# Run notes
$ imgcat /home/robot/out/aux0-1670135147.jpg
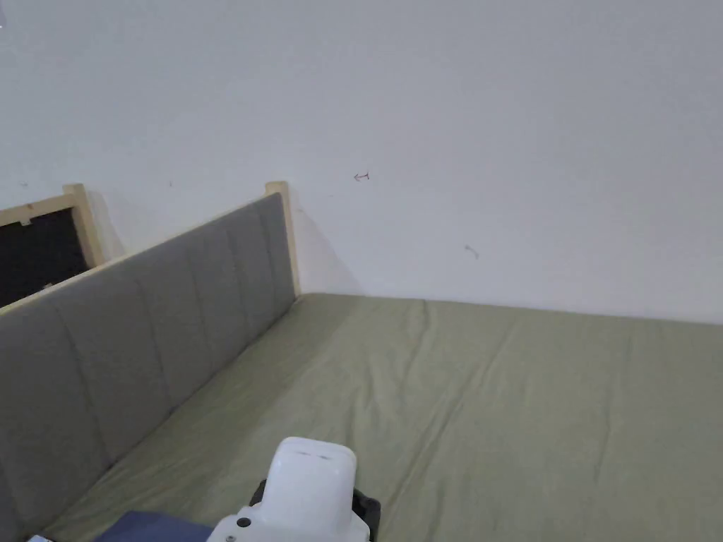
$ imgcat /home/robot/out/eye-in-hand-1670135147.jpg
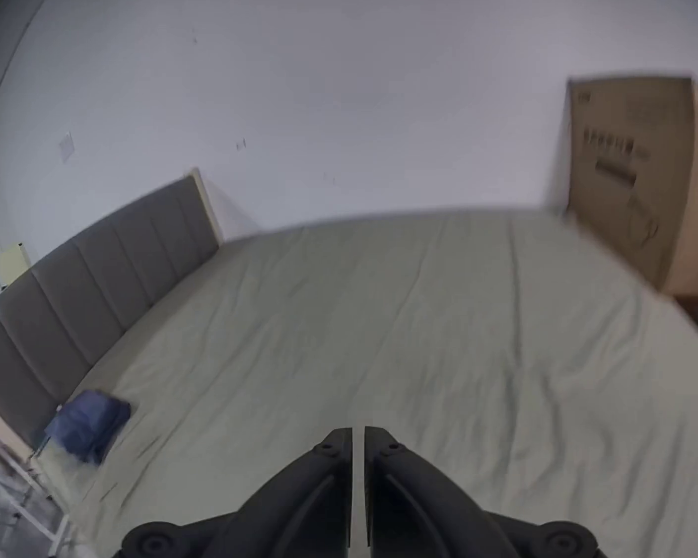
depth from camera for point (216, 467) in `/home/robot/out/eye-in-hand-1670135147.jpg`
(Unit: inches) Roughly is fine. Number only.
12

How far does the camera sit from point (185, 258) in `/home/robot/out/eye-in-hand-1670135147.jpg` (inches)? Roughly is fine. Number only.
40

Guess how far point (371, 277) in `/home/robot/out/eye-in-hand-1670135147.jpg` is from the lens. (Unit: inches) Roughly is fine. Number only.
26

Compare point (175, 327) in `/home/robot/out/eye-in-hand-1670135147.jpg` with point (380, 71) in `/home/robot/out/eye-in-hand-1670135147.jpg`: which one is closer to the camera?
point (175, 327) in `/home/robot/out/eye-in-hand-1670135147.jpg`

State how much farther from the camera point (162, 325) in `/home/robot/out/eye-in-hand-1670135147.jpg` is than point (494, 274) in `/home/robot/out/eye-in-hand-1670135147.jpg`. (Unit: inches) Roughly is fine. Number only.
5

